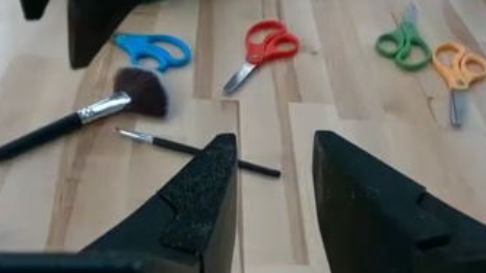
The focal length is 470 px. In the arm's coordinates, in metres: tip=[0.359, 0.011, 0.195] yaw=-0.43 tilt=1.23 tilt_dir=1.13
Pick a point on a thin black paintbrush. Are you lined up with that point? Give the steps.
Thin black paintbrush: at (137, 136)
Where the gripper would land, going straight down: below the picture
Gap right in the picture ≈ -0.080 m
Gap up in the picture ≈ 0.190 m
Picture right, in the arm's axes = (cos(yaw), sin(yaw)) = (cos(-0.43), sin(-0.43)) = (0.909, -0.417)
Picture up, in the arm's axes = (-sin(yaw), cos(yaw)) = (0.417, 0.909)
Move = gap right × picture right + gap up × picture up = -0.080 × (0.909, -0.417) + 0.190 × (0.417, 0.909) = (0.007, 0.206) m
Target = tip + move = (0.359, 0.011) + (0.007, 0.206) = (0.366, 0.217) m
Distance to move = √(0.007² + 0.206²) = 0.206 m
Lined up (within 0.02 m)? 0.206 ≥ 0.02, so no
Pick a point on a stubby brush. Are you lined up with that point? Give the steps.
Stubby brush: at (137, 98)
Where the gripper would land, going straight down: below the picture
Gap right in the picture ≈ -0.085 m
Gap up in the picture ≈ 0.228 m
Picture right, in the arm's axes = (cos(yaw), sin(yaw)) = (cos(-0.43), sin(-0.43)) = (0.909, -0.417)
Picture up, in the arm's axes = (-sin(yaw), cos(yaw)) = (0.417, 0.909)
Move = gap right × picture right + gap up × picture up = -0.085 × (0.909, -0.417) + 0.228 × (0.417, 0.909) = (0.018, 0.243) m
Target = tip + move = (0.359, 0.011) + (0.018, 0.243) = (0.377, 0.254) m
Distance to move = √(0.018² + 0.243²) = 0.244 m
Lined up (within 0.02 m)? 0.244 ≥ 0.02, so no
